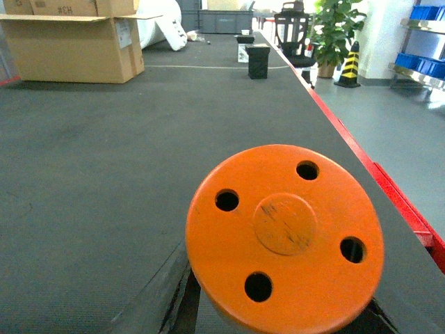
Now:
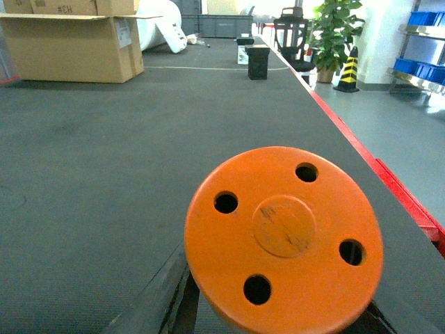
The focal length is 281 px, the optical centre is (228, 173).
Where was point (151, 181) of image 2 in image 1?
[153, 186]
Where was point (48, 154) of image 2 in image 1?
[51, 159]
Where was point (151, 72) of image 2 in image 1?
[152, 72]
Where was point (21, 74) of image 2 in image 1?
[22, 74]
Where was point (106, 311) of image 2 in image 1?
[112, 317]
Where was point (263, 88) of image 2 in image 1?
[264, 87]
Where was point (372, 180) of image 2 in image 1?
[369, 185]
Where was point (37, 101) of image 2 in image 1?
[39, 103]
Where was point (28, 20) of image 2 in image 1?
[28, 21]
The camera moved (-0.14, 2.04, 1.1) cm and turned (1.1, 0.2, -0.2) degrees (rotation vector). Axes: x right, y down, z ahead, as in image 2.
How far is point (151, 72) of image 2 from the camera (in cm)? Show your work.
Match in image 1: (152, 72)
Lens distortion: small
Corrected for the turn = (152, 72) rotated by (-1.1, -0.2, 0.2) degrees = (152, 78)
Parallax in y = 78 - 72 = 6 px, too small to triangulate
Depth ~ 135.0 cm
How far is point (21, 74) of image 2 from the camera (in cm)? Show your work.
Match in image 1: (22, 74)
Lens distortion: small
Corrected for the turn = (22, 74) rotated by (-1.1, -0.2, 0.2) degrees = (22, 79)
Parallax in y = 79 - 74 = 5 px, too small to triangulate
Depth ~ 116.5 cm
